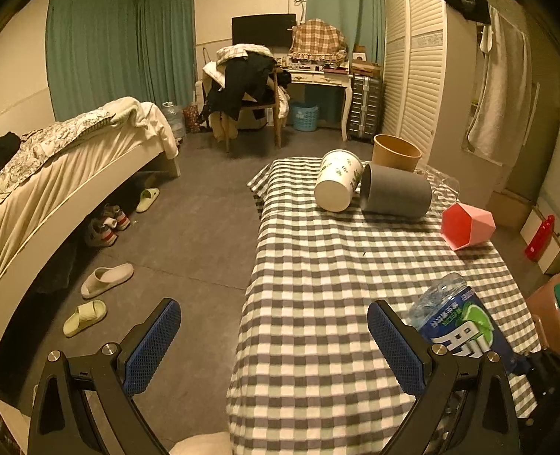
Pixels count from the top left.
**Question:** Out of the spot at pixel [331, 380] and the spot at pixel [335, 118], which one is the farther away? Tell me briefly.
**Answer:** The spot at pixel [335, 118] is further.

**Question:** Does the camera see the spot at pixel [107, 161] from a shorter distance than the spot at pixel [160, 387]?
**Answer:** No

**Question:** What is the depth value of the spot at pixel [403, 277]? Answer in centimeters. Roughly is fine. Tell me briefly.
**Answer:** Somewhere near 23 cm.

